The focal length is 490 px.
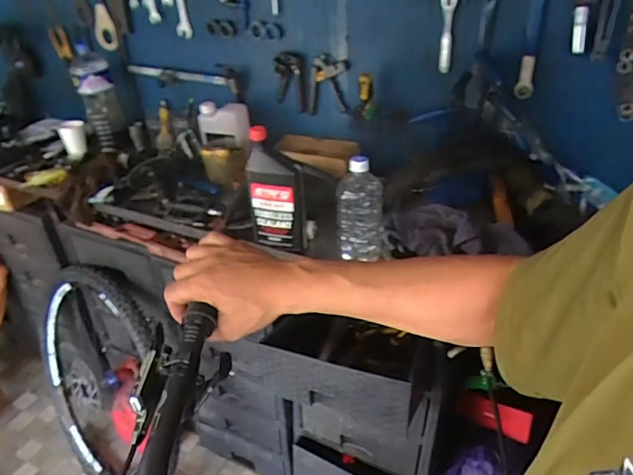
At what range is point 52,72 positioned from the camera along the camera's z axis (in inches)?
63.83

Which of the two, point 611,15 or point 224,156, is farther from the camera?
point 224,156

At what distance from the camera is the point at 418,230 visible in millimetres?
841

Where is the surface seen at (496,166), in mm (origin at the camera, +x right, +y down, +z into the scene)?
(372, -148, 1024)

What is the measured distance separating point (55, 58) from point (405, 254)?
1.355m

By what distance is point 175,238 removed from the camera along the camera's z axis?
3.912ft

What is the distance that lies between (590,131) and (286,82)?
0.689 m

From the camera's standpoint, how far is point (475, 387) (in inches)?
52.46

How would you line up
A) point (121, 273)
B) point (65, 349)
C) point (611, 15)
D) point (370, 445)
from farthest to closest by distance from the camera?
point (65, 349)
point (121, 273)
point (370, 445)
point (611, 15)

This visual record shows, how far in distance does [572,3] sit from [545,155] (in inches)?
11.24

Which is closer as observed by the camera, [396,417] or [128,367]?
[396,417]

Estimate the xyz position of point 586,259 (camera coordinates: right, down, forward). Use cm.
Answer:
(16.0, 1.3, 29.3)

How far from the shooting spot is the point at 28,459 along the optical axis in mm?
1596

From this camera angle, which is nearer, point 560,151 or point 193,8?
point 560,151

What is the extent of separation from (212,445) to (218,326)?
1228 mm

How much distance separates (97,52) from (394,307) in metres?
1.335

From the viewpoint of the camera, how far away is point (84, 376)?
1392mm

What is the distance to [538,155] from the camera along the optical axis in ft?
3.352

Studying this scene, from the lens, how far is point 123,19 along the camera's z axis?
1.384 metres

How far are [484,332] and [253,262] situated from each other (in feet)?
0.762

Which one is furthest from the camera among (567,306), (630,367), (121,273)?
(121,273)

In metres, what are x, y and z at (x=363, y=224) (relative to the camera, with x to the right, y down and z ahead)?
(0.089, -0.025, 0.940)

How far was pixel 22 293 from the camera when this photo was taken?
5.635 ft
